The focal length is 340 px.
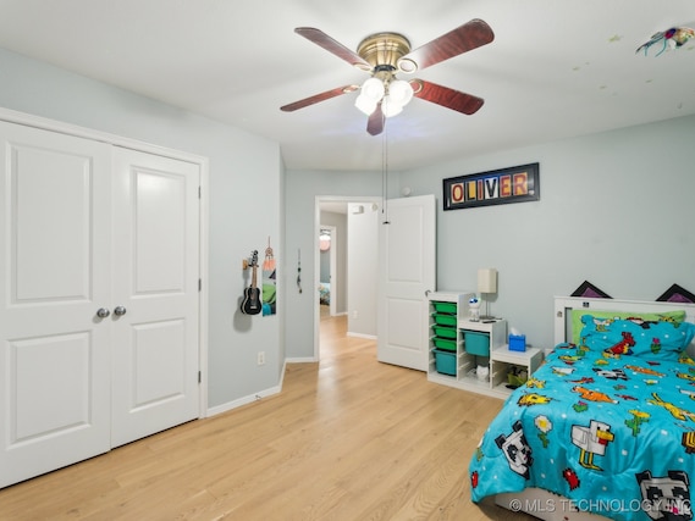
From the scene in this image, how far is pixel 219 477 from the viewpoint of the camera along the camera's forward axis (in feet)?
6.78

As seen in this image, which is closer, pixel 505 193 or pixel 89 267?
pixel 89 267

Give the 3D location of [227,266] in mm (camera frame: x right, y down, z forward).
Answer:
(-1058, 52, 2990)

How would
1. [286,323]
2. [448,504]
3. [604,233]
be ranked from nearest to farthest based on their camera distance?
[448,504]
[604,233]
[286,323]

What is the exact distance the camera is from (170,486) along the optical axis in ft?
6.50

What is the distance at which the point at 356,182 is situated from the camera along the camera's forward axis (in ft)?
14.8

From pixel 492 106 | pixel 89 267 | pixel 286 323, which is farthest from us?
pixel 286 323

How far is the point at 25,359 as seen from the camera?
1980 mm

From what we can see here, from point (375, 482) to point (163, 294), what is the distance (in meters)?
1.99

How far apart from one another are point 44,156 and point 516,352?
4.00m

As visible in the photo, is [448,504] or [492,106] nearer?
[448,504]

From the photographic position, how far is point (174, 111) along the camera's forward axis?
2647 millimetres

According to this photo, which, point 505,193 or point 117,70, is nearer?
point 117,70

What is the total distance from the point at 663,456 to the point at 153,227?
3.20 meters

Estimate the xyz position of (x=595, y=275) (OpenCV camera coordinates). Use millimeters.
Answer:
(2307, 135, 3237)

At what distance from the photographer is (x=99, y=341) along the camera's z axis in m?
2.27

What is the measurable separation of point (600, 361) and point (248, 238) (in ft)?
9.76

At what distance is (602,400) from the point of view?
1836 mm

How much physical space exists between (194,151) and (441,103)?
196 centimetres

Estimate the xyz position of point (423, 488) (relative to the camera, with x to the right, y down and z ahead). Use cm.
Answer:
(44, 133, 200)

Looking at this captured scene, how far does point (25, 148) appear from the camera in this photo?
77.4 inches

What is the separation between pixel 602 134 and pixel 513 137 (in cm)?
76

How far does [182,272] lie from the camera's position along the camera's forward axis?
270 cm
